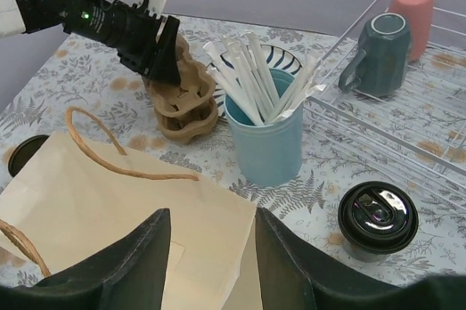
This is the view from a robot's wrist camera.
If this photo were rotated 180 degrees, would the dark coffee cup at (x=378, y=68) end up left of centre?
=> yes
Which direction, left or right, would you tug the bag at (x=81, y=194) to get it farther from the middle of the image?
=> left
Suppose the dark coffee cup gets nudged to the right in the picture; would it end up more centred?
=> no
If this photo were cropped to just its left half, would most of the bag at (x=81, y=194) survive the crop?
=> yes
